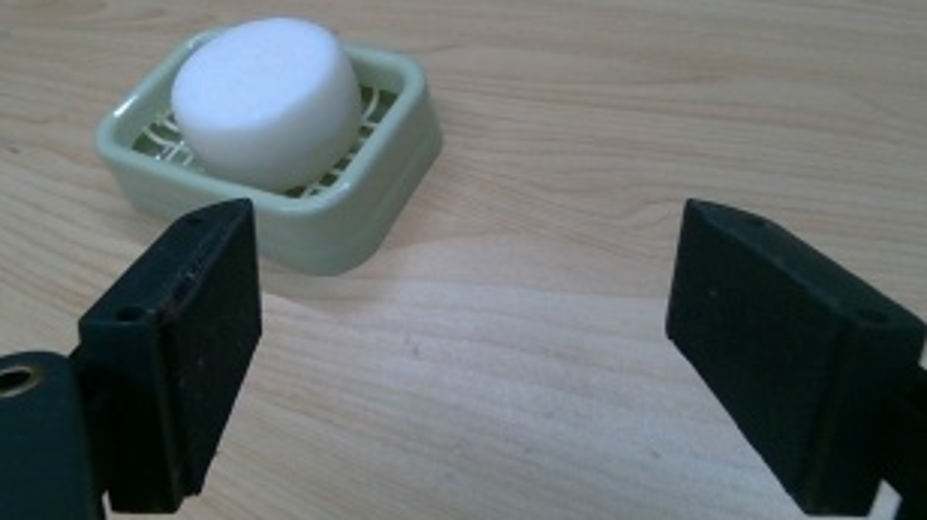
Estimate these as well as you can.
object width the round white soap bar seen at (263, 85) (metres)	0.061
